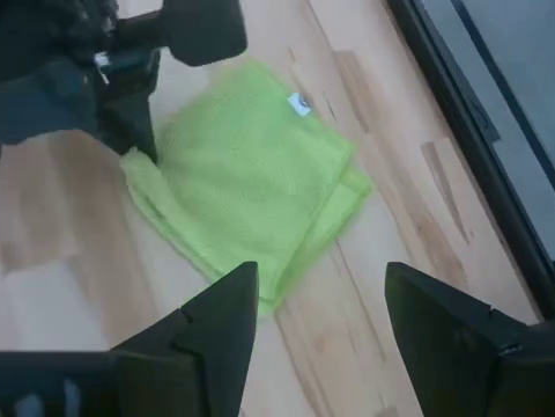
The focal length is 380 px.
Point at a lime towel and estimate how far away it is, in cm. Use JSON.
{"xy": [251, 195], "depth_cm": 30.2}
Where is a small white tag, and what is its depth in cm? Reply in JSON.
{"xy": [297, 100], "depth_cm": 34.2}
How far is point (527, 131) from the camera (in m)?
1.73
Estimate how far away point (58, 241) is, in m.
0.25
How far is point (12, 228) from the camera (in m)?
0.24
